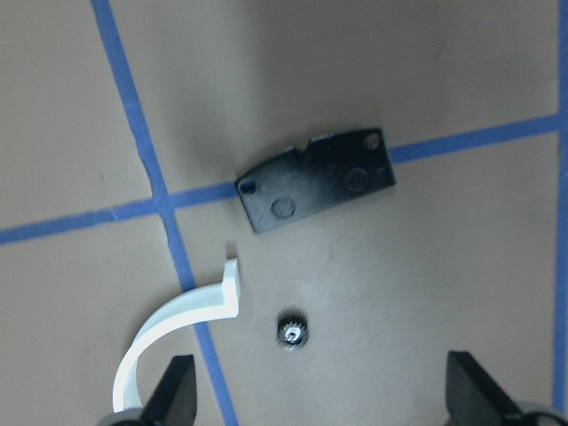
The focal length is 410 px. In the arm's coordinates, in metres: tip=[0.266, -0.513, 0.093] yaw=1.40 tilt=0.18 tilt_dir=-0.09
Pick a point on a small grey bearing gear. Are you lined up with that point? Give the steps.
Small grey bearing gear: pixel (293, 326)
Going straight down, the gripper lands at: (303, 255)
Error right in the picture ≈ -0.008 m
Error up in the picture ≈ -0.048 m
Picture right, in the arm's axes = (cos(yaw), sin(yaw)) = (cos(1.40), sin(1.40)) = (0.170, 0.985)
Picture up, in the arm's axes = (-sin(yaw), cos(yaw)) = (-0.985, 0.170)
Move = error right * picture right + error up * picture up = -0.008 * (0.170, 0.985) + (-0.048) * (-0.985, 0.170) = (0.046, -0.016) m
Target = tip + move = (0.266, -0.513) + (0.046, -0.016) = (0.312, -0.529) m
Length of the move = sqrt(0.046^2 + (-0.016)^2) = 0.049 m
Lined up (within 0.02 m)? 0.049 >= 0.02, so no
